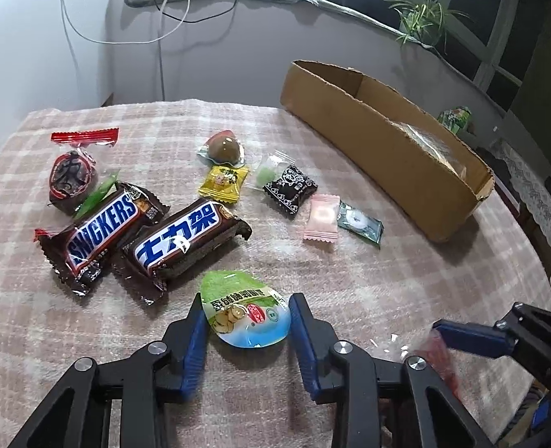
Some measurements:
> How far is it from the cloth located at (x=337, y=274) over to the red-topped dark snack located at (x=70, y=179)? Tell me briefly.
Approximately 7.1 in.
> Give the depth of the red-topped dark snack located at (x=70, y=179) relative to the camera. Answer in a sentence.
The camera is 4.6 in from the red-topped dark snack located at (x=70, y=179).
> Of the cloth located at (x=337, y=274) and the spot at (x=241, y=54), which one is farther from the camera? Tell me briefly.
The spot at (x=241, y=54), I'd say.
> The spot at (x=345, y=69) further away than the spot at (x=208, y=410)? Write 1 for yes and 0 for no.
1
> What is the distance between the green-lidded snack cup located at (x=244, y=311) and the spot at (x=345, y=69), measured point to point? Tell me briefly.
Looks like 14.4 in.
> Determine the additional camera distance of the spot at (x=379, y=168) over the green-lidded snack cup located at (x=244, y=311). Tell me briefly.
Roughly 4.6 in.
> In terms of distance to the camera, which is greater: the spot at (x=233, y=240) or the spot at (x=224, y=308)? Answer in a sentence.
The spot at (x=233, y=240) is the farther one.
